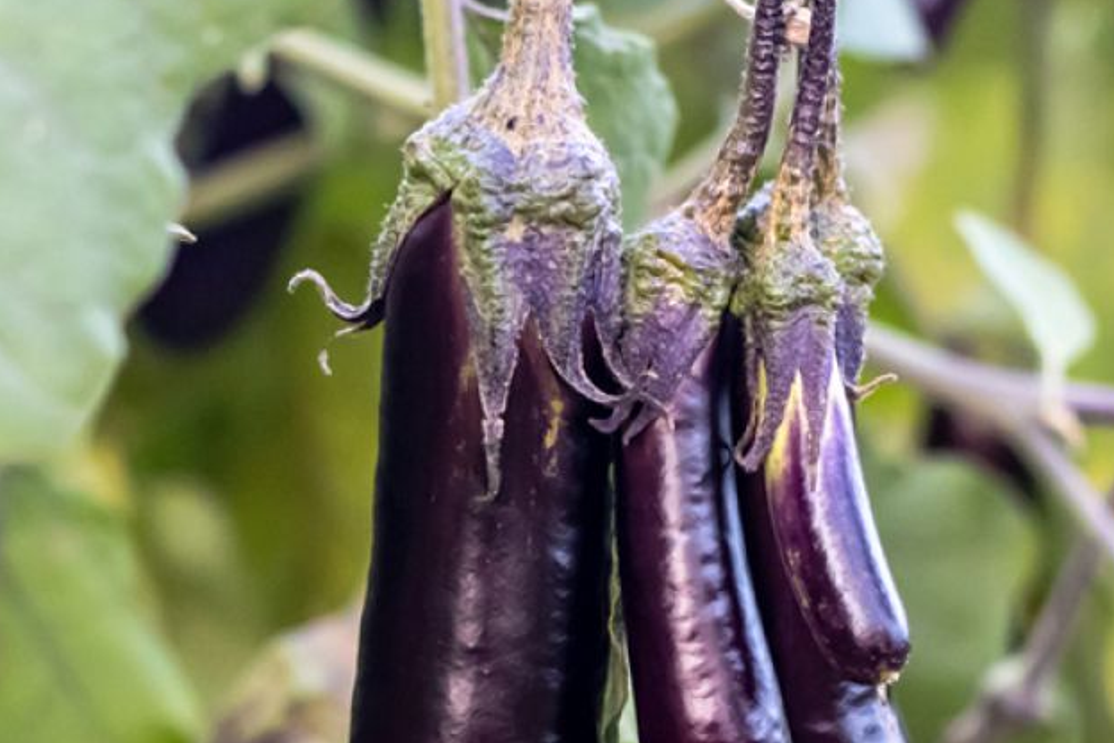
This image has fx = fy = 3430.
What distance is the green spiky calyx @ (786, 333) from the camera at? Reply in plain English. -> The distance from the camera to the green spiky calyx @ (786, 333) is 0.492 m.
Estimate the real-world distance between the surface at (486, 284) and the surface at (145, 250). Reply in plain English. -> The surface at (145, 250) lies at a distance from the surface at (486, 284) of about 0.067 m.
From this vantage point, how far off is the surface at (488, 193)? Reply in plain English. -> Relative to the camera, the surface at (488, 193) sits at a depth of 0.490 m.
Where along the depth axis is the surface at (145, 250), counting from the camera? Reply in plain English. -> Seen from the camera, the surface at (145, 250) lies at a depth of 0.525 m.
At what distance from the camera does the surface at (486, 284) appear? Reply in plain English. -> From where the picture was taken, the surface at (486, 284) is about 0.489 m away.
